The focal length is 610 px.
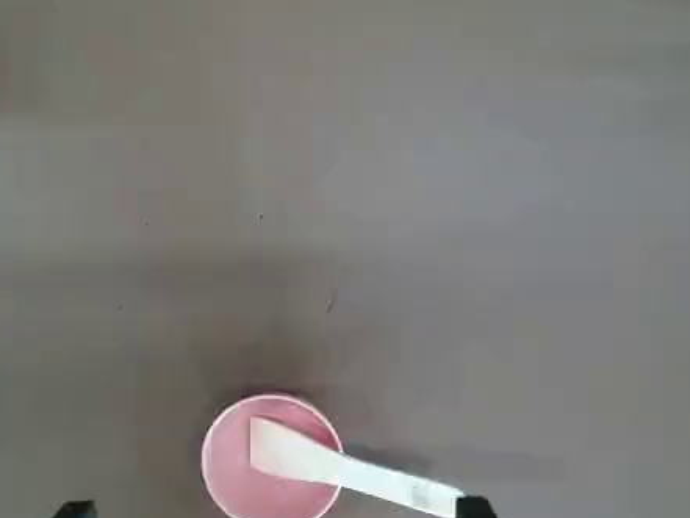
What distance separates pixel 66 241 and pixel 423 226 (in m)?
0.32

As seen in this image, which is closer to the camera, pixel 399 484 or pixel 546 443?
pixel 399 484

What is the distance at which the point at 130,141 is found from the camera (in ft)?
1.75

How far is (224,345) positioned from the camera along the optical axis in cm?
54.3

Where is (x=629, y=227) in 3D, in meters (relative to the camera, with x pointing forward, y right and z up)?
(0.527, 0.241, 0.026)

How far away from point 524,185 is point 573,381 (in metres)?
0.18

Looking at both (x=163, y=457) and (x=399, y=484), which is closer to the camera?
(x=399, y=484)

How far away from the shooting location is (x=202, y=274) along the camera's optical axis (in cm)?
53.9

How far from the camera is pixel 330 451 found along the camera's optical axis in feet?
1.61

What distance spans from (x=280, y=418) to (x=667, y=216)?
374 millimetres

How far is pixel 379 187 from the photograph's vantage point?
0.53m

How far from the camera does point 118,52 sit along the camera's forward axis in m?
0.53

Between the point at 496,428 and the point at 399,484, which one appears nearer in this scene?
the point at 399,484

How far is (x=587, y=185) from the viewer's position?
526 mm

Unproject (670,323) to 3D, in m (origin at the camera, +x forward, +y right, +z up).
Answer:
(0.532, 0.280, -0.056)

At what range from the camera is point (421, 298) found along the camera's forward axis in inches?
21.14

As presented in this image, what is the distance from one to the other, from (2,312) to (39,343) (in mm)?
46

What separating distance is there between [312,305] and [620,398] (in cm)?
28.4

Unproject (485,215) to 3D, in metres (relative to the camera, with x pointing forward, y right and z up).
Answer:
(0.530, 0.120, 0.037)

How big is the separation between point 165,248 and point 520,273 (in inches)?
12.36

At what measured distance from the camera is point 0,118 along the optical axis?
53.3cm
